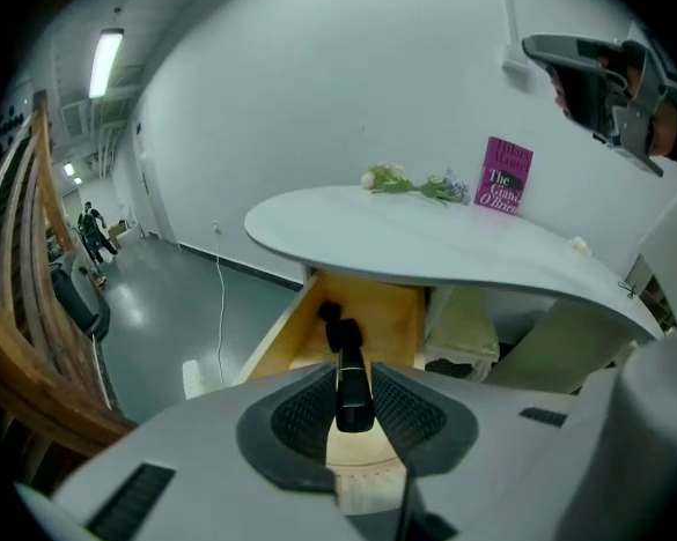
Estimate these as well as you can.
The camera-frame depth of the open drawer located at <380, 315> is 0.37 meters.
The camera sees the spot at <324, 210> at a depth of 0.30 meters.
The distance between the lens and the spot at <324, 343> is 0.33 meters.
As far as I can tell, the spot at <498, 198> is 0.44 meters from the camera.
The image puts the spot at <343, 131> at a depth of 0.59 meters.
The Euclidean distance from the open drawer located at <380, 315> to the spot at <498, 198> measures 0.58 meters.
